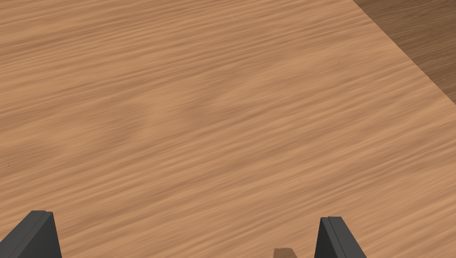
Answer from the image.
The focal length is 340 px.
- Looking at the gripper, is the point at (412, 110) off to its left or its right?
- right
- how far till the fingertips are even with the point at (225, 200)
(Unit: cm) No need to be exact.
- 3cm
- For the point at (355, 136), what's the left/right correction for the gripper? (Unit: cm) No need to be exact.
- right by 7cm
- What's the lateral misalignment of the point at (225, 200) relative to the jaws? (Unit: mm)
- right by 12mm
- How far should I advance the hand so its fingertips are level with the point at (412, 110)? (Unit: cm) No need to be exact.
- 7cm
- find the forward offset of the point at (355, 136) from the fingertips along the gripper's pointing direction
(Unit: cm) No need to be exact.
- 6cm
